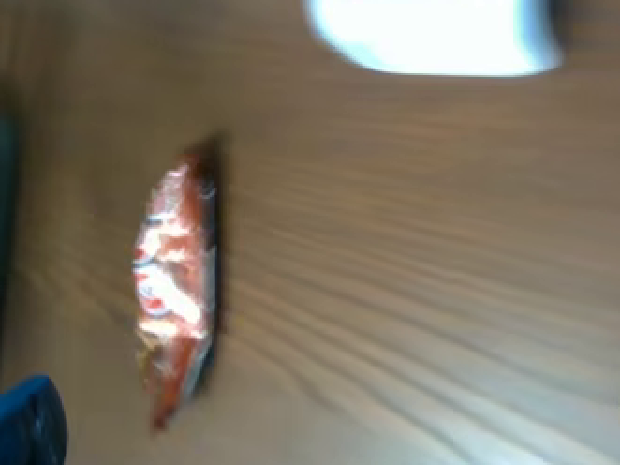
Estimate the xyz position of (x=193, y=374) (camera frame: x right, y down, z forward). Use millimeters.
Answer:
(-70, 85, 376)

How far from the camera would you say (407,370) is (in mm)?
308

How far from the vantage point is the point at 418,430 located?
305 mm

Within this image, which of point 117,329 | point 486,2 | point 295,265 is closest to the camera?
point 486,2

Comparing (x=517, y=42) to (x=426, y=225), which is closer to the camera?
(x=517, y=42)

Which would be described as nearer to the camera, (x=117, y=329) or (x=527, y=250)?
(x=527, y=250)

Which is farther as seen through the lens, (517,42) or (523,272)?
(523,272)

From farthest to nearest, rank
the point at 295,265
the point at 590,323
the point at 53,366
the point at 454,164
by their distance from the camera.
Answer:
the point at 53,366, the point at 295,265, the point at 454,164, the point at 590,323

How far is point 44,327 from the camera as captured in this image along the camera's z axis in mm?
494

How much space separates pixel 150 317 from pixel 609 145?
0.272 m

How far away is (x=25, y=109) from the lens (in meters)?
0.508

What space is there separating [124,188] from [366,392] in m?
0.227

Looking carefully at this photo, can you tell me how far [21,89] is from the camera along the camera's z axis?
51.2 cm

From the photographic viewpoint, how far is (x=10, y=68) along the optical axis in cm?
52.2

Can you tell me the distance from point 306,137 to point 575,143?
0.145 metres

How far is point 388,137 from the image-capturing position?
12.24 inches

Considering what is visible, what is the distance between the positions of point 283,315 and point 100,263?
0.171 m

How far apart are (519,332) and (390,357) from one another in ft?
0.225

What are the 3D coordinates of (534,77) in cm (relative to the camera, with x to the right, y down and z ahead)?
(10.1, -7.0, 26.6)

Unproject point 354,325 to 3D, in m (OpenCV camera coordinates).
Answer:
(0.024, 0.048, 0.325)

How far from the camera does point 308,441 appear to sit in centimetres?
34.5

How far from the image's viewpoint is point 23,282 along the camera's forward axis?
1.672ft

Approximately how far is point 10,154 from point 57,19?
11.9 centimetres
